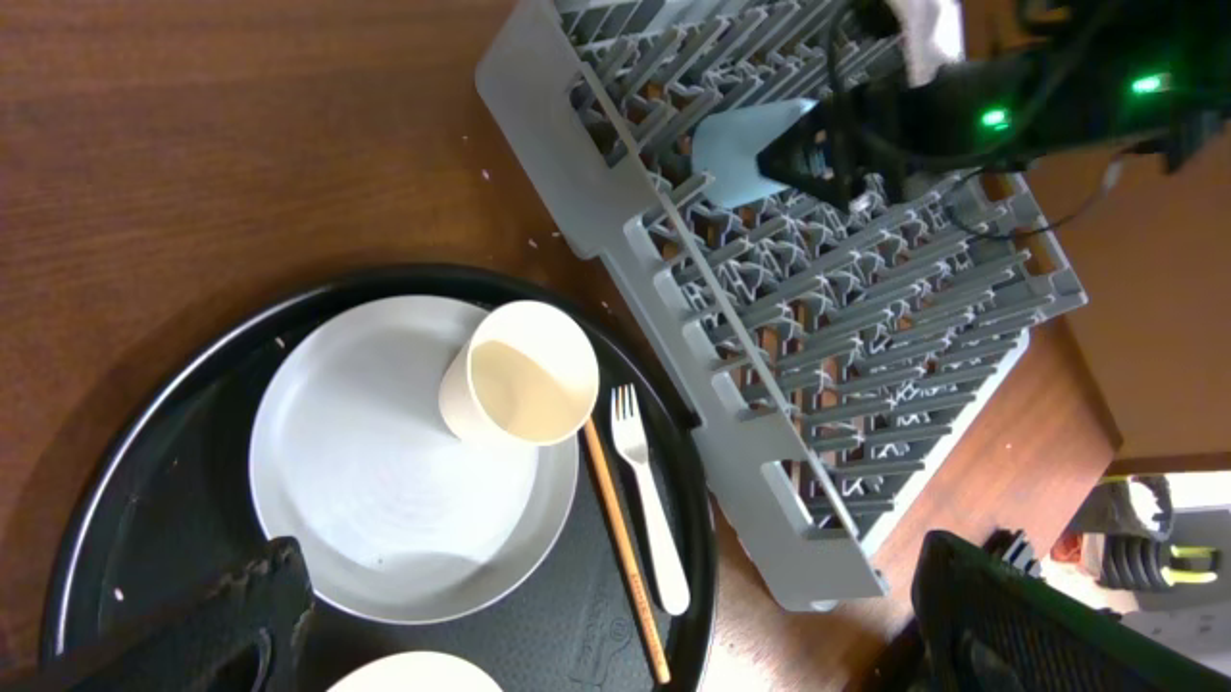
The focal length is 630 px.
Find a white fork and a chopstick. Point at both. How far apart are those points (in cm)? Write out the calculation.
White fork: at (626, 414), depth ≈ 44.3 cm
Chopstick: at (608, 498), depth ≈ 42.3 cm
Offset in the image plane ≈ 5.6 cm
Depth offset = 44.3 - 42.3 = 2.0 cm
Total distance = sqrt(offset in the image plane^2 + depth offset^2) = sqrt(5.6^2 + 2.0^2) = 5.9 cm
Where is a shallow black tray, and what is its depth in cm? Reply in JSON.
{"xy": [164, 527], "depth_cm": 30.3}
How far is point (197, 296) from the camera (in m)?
0.340
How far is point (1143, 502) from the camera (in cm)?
189.5
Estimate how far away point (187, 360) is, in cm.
30.9
